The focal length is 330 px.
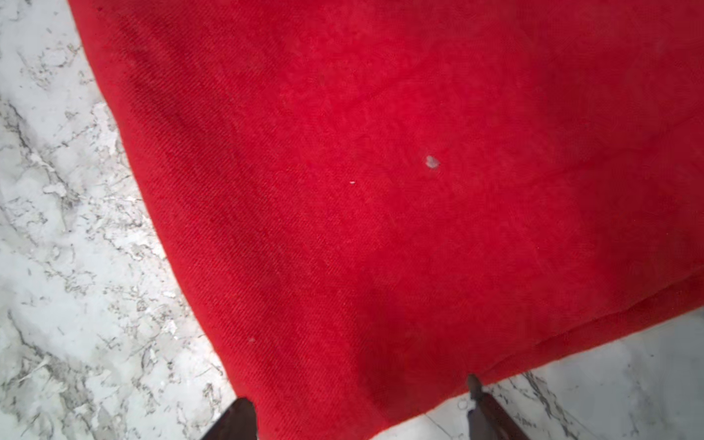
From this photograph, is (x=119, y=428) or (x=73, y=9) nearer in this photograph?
(x=73, y=9)

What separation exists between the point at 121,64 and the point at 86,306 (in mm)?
118

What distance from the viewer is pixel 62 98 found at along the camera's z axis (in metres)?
0.186

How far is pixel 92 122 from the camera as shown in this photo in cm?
18.5

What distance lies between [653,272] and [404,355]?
123mm

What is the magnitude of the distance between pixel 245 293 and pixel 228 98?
0.266 feet

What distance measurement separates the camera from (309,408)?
147mm

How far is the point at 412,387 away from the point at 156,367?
0.133 meters

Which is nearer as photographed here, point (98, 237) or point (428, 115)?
point (428, 115)

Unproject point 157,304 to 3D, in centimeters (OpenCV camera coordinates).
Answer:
(-10.2, 4.2, 17.8)

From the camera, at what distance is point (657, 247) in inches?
5.92

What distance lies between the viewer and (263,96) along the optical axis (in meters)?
0.152

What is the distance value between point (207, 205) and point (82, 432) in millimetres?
139

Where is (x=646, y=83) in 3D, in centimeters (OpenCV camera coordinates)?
(13.4, -5.7, 14.9)

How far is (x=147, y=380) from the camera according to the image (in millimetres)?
176

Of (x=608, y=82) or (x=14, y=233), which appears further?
(x=14, y=233)

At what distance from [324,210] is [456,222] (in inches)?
2.33

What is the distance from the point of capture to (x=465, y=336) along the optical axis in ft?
0.499

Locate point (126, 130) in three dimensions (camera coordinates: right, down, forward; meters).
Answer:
(-0.098, -0.036, 0.149)

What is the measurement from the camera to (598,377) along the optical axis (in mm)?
168

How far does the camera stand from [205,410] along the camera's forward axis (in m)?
0.174
